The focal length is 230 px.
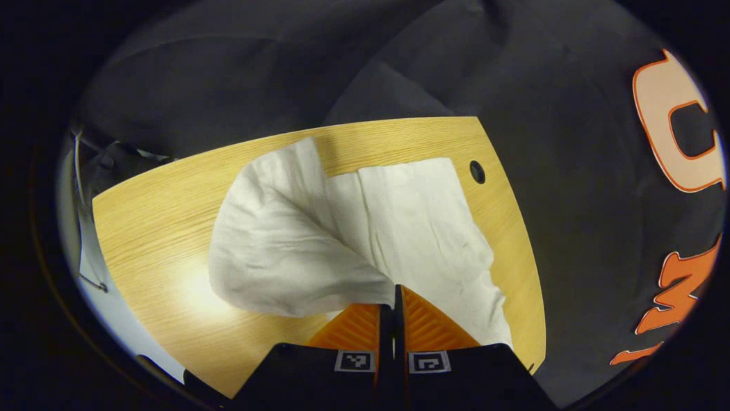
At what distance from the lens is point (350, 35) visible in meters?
0.325

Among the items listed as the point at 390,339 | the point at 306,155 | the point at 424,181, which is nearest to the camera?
the point at 390,339

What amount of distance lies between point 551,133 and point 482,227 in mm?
265

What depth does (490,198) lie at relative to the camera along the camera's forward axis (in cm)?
42.5

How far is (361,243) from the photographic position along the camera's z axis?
0.886ft

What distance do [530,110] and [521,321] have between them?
0.542m

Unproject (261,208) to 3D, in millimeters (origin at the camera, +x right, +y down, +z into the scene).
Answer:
(-102, 4, 202)

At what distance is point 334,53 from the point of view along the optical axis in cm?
37.5

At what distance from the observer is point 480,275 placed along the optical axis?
0.340 metres

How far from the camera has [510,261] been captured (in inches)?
16.00

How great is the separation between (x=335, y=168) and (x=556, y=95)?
43.4 cm

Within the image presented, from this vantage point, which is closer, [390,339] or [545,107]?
[390,339]

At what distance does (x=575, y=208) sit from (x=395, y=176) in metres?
0.387

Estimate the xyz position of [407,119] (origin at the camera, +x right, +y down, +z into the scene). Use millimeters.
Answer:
(76, -183, 381)

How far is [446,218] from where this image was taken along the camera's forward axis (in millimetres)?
344

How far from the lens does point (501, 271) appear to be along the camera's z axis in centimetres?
38.5

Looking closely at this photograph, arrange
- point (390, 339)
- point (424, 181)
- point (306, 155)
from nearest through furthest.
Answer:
point (390, 339), point (306, 155), point (424, 181)

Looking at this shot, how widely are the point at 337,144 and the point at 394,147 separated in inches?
3.87

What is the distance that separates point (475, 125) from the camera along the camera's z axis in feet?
1.568

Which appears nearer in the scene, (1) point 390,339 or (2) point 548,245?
(1) point 390,339

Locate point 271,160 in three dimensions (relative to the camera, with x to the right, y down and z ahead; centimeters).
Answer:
(-10.3, -5.4, 22.4)

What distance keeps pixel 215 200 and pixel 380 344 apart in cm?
22.3

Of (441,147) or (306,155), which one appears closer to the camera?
(306,155)
